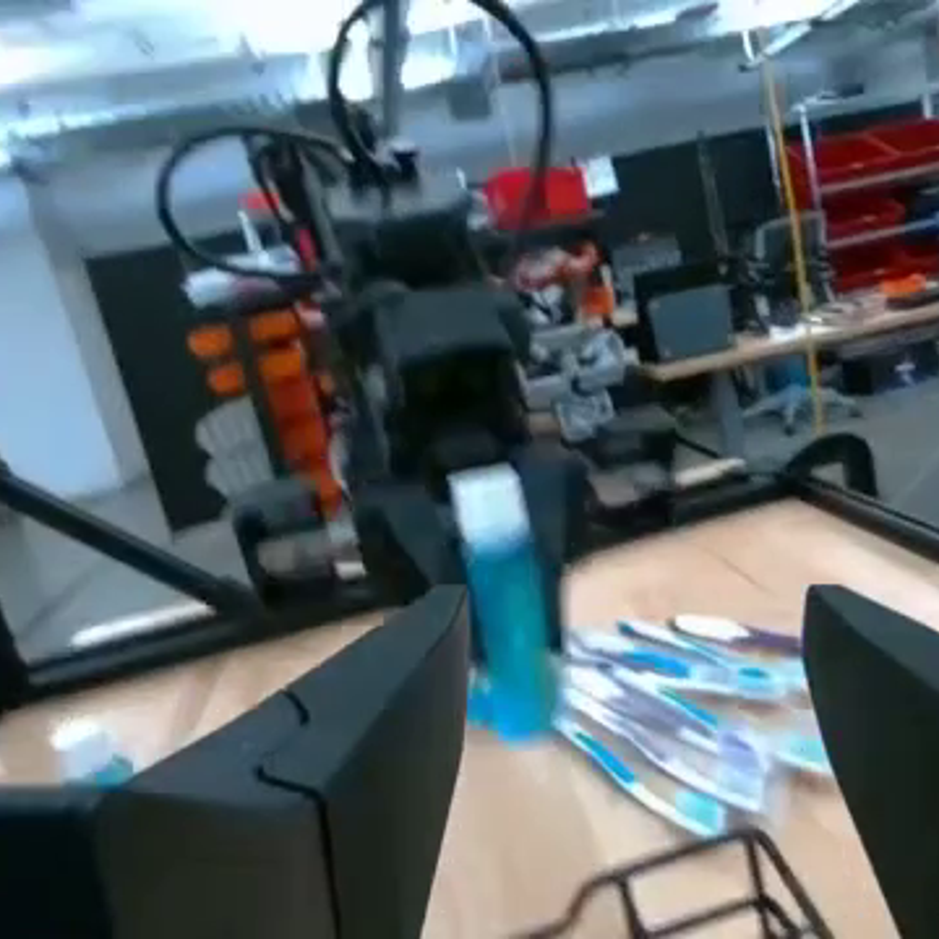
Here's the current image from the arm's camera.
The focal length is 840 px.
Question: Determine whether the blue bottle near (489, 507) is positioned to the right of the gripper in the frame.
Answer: nope

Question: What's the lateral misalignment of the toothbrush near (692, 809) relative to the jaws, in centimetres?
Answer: That's 5.3 cm right.

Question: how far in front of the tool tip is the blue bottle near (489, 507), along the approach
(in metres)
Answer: 0.165 m or so.

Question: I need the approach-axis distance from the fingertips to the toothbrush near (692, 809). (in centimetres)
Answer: The toothbrush near (692, 809) is 21.2 cm ahead.

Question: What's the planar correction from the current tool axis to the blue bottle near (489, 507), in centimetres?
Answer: Move 3.3 cm left and 5.4 cm down.

